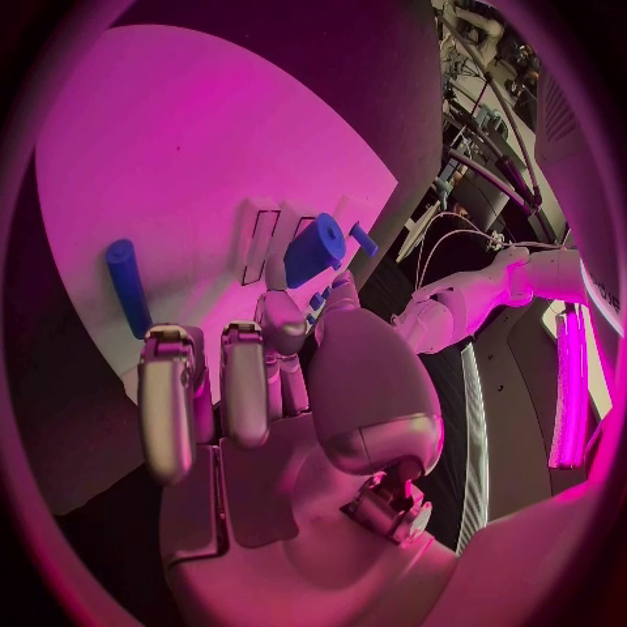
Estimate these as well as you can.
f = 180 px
point (456,393) depth value - 1.569 m
distance from camera to point (365,195) - 0.206 m
point (332,128) depth value - 0.105 m
point (448,295) camera range - 0.290 m
relative depth point (385,207) wrt point (158,256) - 0.228 m
